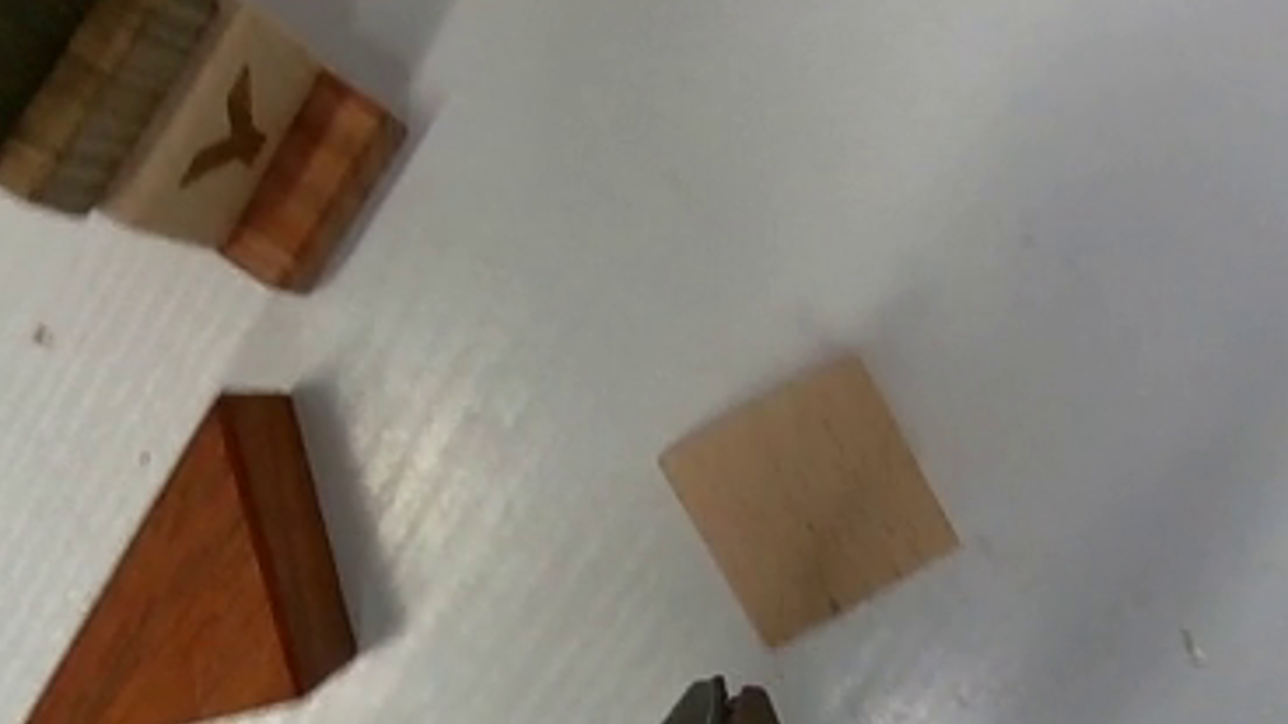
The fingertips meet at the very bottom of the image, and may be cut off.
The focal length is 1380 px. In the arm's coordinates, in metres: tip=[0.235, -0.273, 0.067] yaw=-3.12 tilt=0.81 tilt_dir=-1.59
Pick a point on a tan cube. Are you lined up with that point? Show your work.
Tan cube: pixel (810, 501)
Spot straight below the gripper: (728, 631)
Gap right in the picture ≈ 0.011 m
Gap up in the picture ≈ 0.021 m
Picture right, in the arm's axes = (cos(yaw), sin(yaw)) = (cos(-3.12), sin(-3.12)) = (-1.000, -0.022)
Picture up, in the arm's axes = (-sin(yaw), cos(yaw)) = (0.022, -1.000)
Move = gap right × picture right + gap up × picture up = 0.011 × (-1.000, -0.022) + 0.021 × (0.022, -1.000) = (-0.011, -0.021) m
New position = tip + move = (0.235, -0.273) + (-0.011, -0.021) = (0.224, -0.294) m
Distance to move = √((-0.011)² + (-0.021)²) = 0.024 m
Lined up (within 0.02 m)? 0.024 ≥ 0.02, so no
